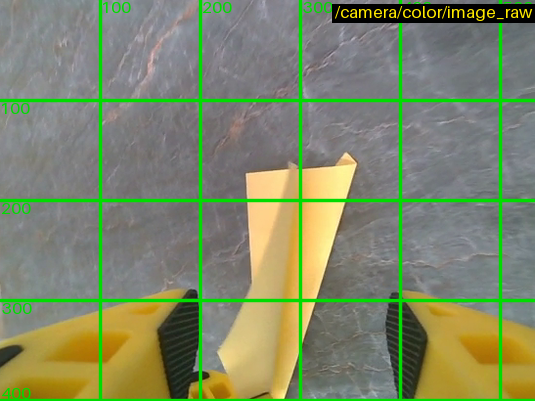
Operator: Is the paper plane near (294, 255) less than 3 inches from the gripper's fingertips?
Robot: no
